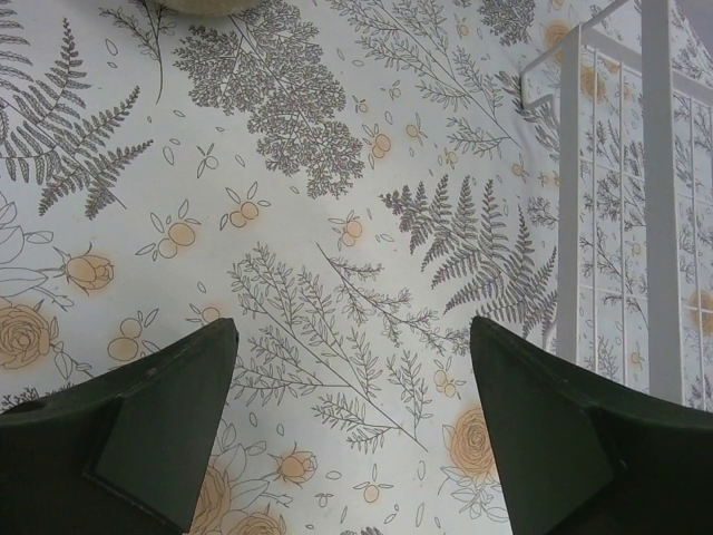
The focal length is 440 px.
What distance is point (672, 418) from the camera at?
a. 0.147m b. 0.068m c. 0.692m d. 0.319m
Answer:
b
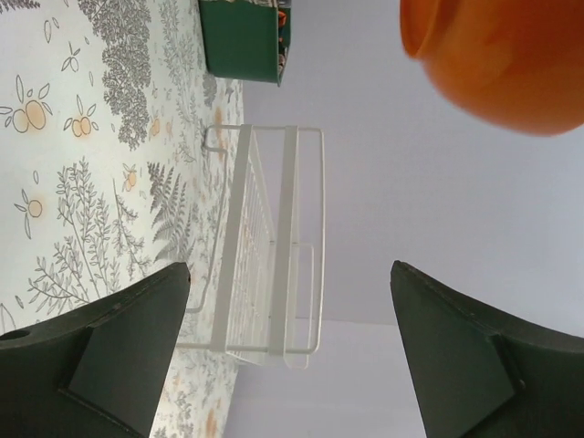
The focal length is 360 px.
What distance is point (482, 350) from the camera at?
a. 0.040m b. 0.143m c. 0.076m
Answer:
c
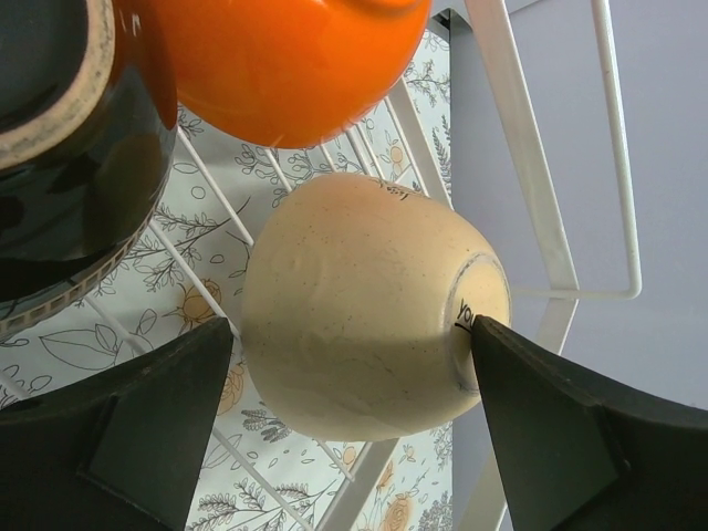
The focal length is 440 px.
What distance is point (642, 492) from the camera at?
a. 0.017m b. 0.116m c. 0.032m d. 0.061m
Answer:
d
